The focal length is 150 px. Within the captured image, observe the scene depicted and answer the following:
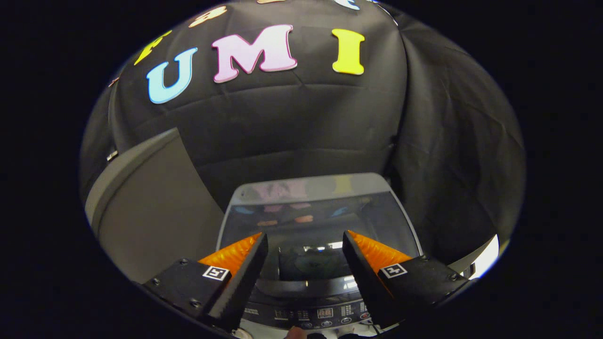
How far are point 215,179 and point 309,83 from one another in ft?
2.063

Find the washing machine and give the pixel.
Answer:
(311, 313)

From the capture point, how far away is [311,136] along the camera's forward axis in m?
0.600

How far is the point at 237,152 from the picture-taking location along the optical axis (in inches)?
23.40

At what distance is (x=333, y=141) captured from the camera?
628mm

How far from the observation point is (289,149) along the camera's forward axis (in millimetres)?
625

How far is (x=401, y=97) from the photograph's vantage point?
20.20 inches

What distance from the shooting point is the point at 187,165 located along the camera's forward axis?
0.615 meters

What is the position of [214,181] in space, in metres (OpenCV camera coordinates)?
(-0.446, 0.032, 0.665)

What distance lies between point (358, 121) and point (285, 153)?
0.346m

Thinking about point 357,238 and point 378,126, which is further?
point 378,126

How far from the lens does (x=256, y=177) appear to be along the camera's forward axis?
0.688 metres

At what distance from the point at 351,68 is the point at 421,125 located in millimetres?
443

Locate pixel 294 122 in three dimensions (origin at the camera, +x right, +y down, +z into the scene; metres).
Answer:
(-0.041, -0.231, 0.553)

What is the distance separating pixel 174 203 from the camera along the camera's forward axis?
51.4 cm

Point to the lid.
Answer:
[320, 207]

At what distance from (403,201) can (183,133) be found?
3.930 ft

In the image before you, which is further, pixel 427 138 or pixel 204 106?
pixel 427 138

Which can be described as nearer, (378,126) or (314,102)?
(314,102)
